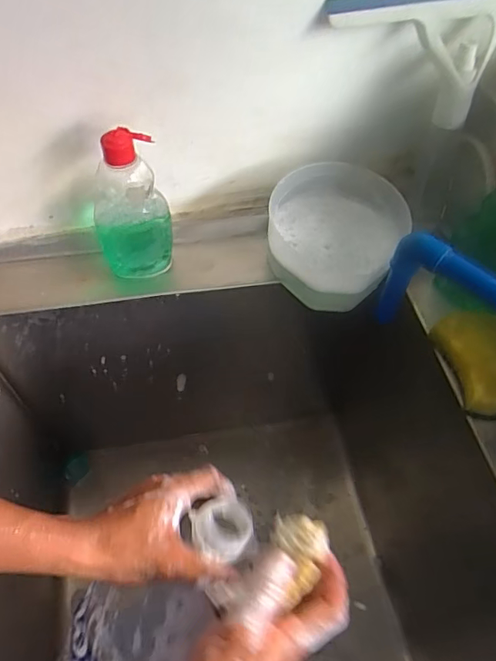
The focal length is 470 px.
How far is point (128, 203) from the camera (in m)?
0.431
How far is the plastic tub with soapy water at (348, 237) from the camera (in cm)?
51.2
